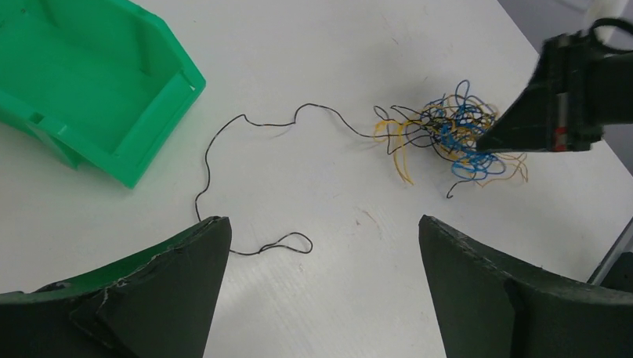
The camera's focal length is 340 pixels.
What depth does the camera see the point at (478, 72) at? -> Close to 51.0 cm.
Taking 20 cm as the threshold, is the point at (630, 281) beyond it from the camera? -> yes
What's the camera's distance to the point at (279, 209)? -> It's roughly 32.8 cm from the lens.
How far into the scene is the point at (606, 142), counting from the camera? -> 60.4 cm from the camera.
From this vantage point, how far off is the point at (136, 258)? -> Its depth is about 9.7 cm.
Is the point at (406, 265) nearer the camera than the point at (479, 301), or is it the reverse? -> The nearer one is the point at (479, 301).
